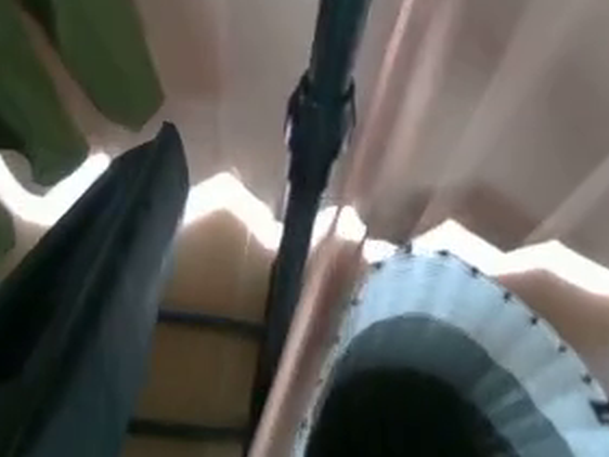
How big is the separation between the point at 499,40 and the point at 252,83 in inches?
11.99

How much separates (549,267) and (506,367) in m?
0.44

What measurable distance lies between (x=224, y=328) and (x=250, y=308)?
47 mm

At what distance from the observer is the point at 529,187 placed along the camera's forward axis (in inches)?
38.93

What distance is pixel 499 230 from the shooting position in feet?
3.77

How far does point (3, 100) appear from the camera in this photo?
552 millimetres

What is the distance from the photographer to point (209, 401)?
104.4 cm

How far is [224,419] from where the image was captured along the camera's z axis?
1040 mm

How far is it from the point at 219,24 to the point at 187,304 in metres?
0.46

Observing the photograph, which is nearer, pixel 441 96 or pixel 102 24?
pixel 102 24

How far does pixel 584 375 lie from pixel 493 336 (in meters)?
0.14

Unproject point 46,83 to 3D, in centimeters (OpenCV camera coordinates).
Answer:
(-19.6, -11.2, 56.7)

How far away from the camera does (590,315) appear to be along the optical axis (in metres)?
1.20

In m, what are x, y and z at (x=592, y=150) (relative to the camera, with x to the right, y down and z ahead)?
(0.374, -0.100, 0.869)

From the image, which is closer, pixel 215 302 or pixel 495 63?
pixel 495 63

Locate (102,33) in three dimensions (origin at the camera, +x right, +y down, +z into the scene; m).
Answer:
(-0.144, -0.142, 0.526)

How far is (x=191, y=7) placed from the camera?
2.373 feet

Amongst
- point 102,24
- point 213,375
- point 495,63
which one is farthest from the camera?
point 213,375

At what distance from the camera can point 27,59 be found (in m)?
0.54

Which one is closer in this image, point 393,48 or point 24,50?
point 24,50

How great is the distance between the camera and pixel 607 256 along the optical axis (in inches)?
45.01

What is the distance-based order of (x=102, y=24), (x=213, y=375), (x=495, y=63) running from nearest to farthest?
(x=102, y=24) → (x=495, y=63) → (x=213, y=375)

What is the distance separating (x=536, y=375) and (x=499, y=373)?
0.265 feet
